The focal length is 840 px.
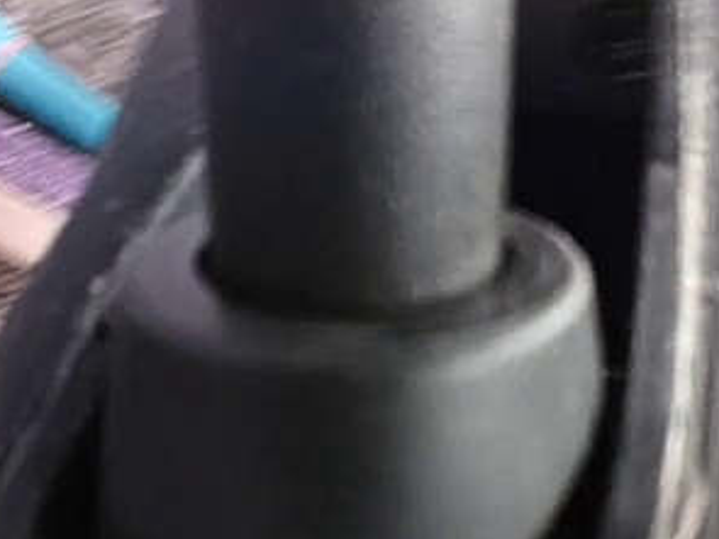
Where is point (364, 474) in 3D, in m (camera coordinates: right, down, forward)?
(0.000, 0.010, 0.040)

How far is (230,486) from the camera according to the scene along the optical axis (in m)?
0.041

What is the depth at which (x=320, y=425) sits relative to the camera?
0.040 meters

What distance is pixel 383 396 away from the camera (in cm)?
3.9

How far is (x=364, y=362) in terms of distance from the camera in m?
0.040

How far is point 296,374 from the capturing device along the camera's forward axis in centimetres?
4.0

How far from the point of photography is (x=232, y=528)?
0.135 feet

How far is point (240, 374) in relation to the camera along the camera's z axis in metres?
0.040

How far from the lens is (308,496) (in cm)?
4.1

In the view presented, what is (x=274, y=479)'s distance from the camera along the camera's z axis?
0.041 m

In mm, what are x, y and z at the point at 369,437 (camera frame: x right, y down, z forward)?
(0, 8, 40)
